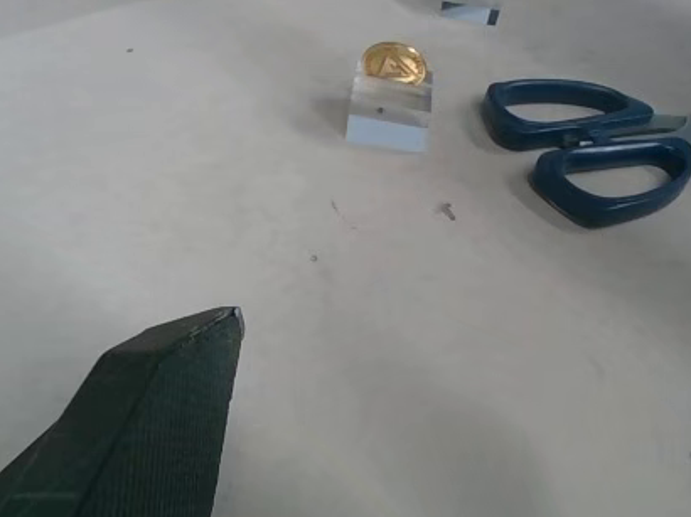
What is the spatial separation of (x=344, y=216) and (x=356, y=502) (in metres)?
0.098

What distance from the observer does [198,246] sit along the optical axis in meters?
0.202

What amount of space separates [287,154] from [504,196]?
77 millimetres

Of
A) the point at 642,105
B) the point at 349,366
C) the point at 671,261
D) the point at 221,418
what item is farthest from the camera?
the point at 642,105

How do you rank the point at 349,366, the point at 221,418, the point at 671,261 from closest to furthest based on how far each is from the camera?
the point at 221,418
the point at 349,366
the point at 671,261

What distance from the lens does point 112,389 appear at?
0.073 meters

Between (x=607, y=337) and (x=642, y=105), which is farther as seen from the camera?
(x=642, y=105)

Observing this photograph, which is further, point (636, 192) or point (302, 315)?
point (636, 192)

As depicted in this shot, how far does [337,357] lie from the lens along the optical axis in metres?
0.177

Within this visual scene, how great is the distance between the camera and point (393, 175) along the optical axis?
0.234 meters

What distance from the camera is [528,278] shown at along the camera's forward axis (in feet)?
0.674

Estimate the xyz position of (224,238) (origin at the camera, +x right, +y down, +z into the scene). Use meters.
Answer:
(-0.035, -0.006, 0.205)

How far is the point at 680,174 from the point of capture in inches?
9.66

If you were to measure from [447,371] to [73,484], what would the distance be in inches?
5.00

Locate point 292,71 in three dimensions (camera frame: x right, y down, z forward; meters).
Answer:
(-0.020, -0.074, 0.270)

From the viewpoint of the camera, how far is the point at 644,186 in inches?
9.72

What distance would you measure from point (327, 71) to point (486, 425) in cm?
16.5

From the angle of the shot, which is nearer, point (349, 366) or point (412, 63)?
point (349, 366)

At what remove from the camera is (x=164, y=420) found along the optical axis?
75 mm

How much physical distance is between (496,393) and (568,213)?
8.4cm

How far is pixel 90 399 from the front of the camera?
72 millimetres

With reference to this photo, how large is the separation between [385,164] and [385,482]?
0.122m

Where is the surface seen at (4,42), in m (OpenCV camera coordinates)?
(-0.127, -0.081, 0.267)
